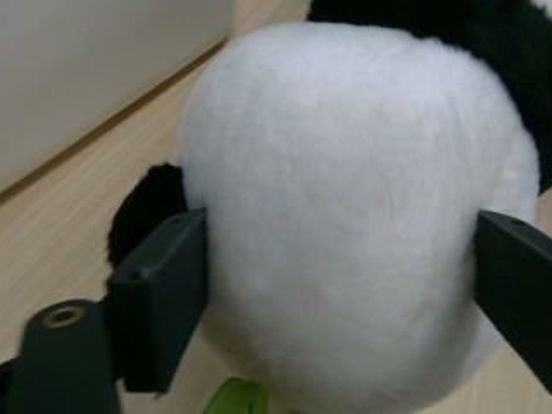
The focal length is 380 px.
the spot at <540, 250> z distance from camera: 6.8 centimetres
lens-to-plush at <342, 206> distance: 9.7 centimetres
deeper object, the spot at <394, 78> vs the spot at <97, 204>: the spot at <97, 204>
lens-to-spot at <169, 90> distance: 25.9 centimetres
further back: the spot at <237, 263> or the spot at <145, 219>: the spot at <145, 219>
